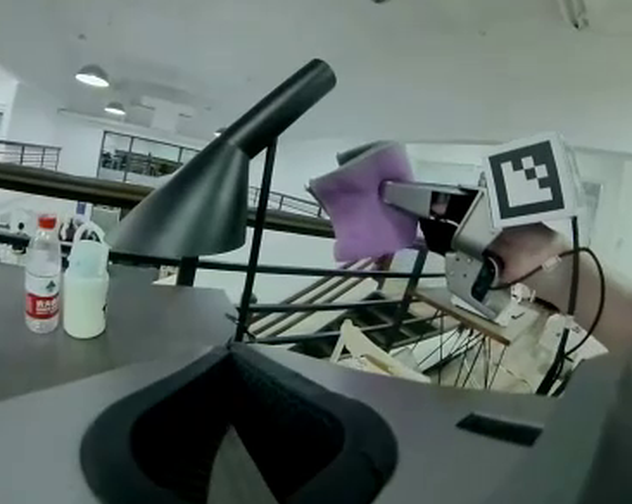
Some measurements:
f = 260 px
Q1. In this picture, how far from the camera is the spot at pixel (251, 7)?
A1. 7.8 ft

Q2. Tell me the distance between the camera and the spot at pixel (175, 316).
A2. 1.8 ft

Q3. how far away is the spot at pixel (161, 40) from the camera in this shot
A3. 8.7 ft

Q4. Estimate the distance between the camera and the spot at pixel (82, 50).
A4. 7.5 ft

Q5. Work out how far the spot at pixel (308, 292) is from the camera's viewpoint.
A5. 10.4 ft

